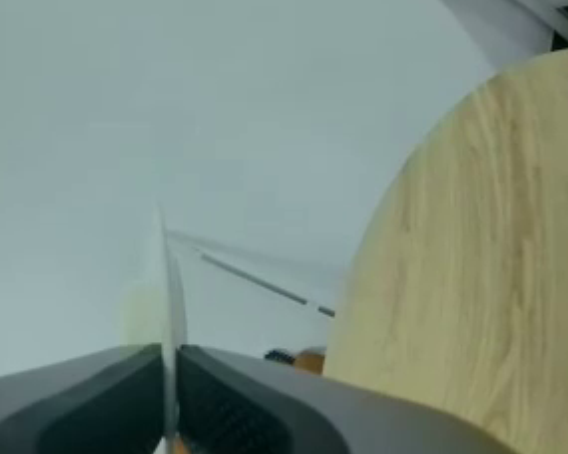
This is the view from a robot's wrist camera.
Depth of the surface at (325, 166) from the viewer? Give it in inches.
Around 33.3in.
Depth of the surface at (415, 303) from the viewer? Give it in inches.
Around 14.9in.
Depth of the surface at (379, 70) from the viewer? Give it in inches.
Around 30.2in.
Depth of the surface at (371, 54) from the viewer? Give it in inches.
Around 29.5in.
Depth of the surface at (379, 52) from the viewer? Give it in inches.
Around 29.5in.
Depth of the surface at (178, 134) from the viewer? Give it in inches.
Around 30.1in.
